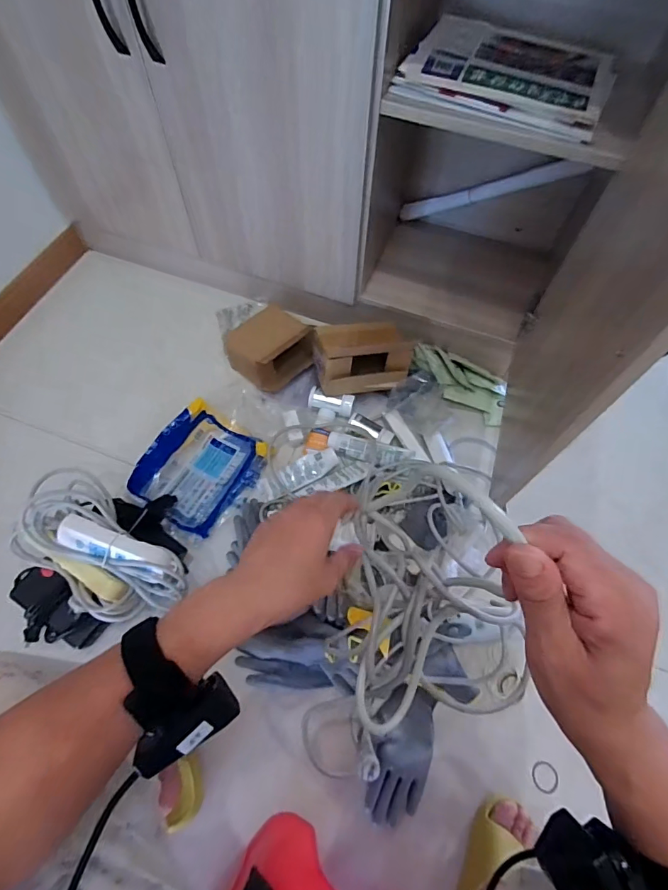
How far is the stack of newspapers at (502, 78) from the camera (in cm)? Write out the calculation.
Edges: (412, 51), (606, 102)
True span ~ 30.7 cm
Apparent span = sqrt((606 - 412)**2 + (102 - 51)**2) = 201 px
Focal length ~ 440 px
Depth = focal length * true span / apparent span = 440 * 30.7 / 201 = 67.2 cm
